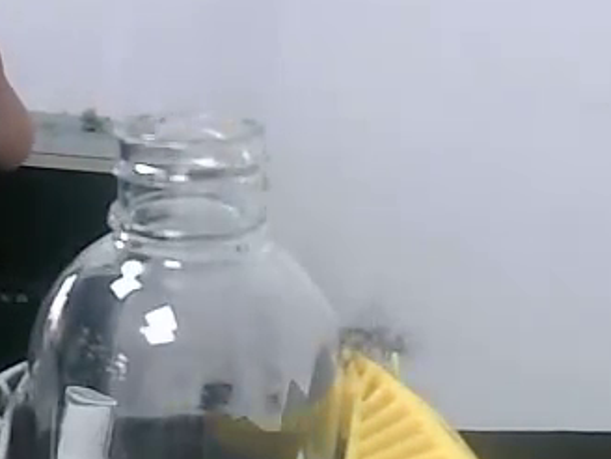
- What's the depth of the surface at <373, 402> in this frame?
- 11.8 centimetres
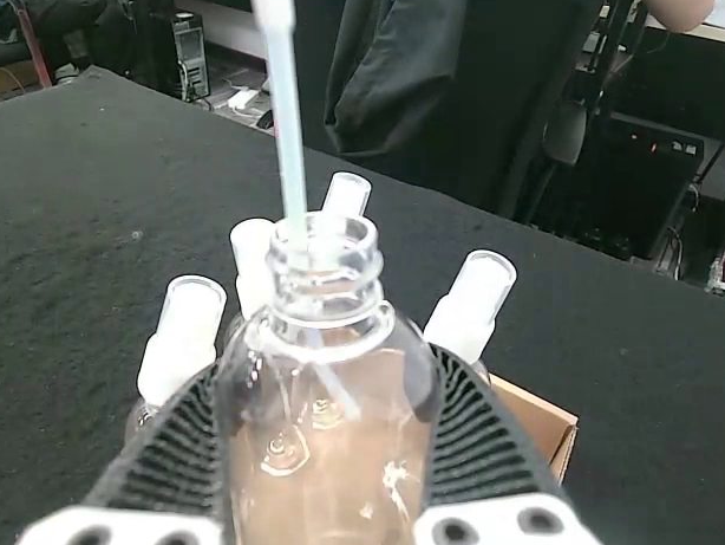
- What's the depth of the surface at <553, 240> in this frame?
- 42.2 centimetres
